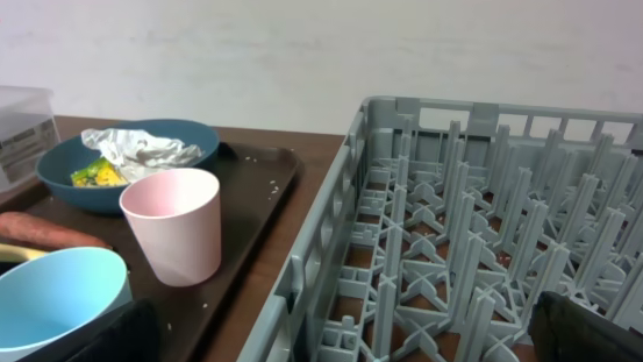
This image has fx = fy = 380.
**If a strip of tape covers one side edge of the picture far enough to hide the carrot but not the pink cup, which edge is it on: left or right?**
left

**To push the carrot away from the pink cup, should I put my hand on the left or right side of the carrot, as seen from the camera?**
right

